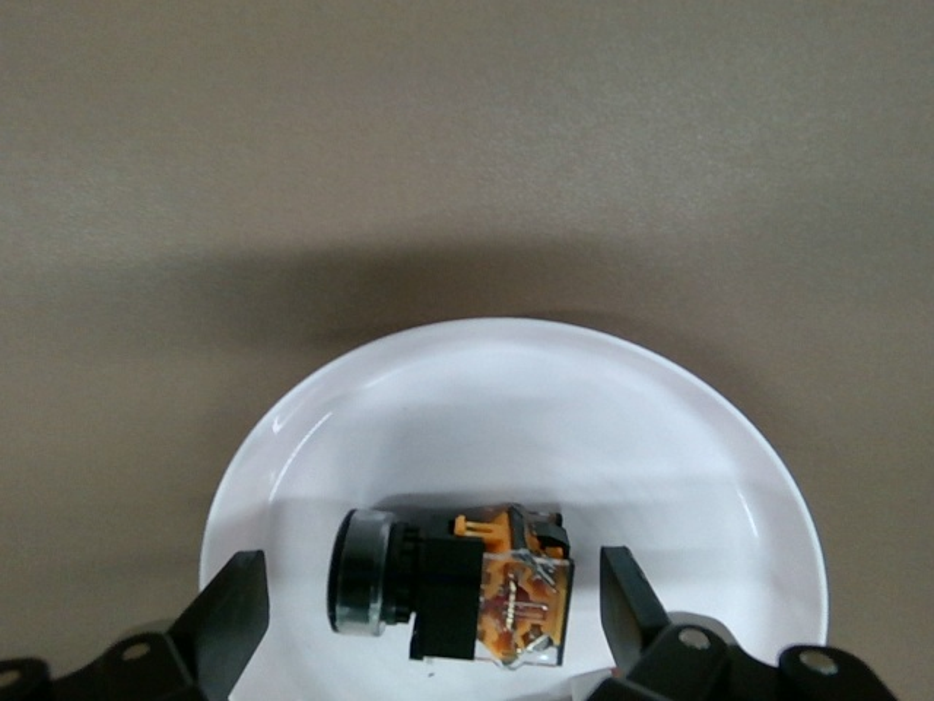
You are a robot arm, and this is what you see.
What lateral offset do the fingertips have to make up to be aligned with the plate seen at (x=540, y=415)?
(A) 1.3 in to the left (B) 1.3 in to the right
(B)
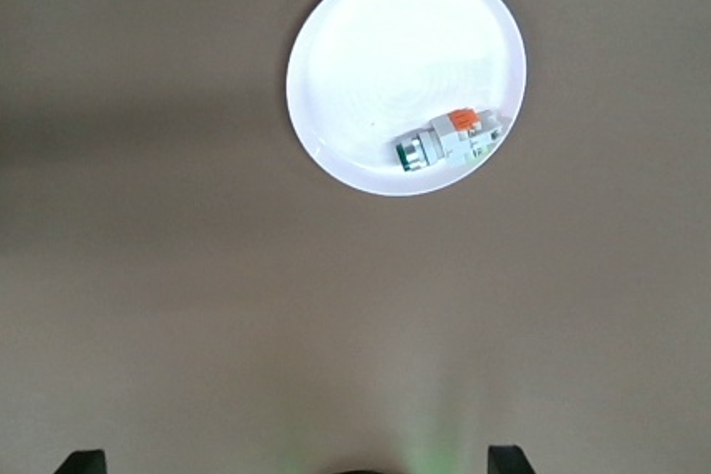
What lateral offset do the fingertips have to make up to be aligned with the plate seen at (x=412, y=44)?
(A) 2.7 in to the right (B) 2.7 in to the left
(A)
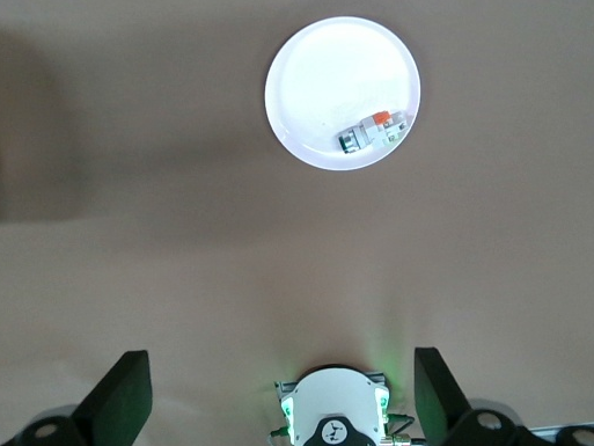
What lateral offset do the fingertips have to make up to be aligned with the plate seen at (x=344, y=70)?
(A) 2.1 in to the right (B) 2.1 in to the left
(A)
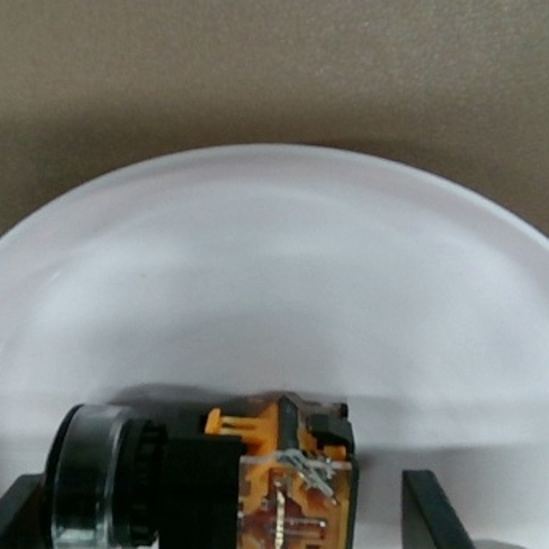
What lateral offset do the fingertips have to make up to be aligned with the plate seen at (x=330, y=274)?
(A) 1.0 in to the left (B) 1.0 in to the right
(B)
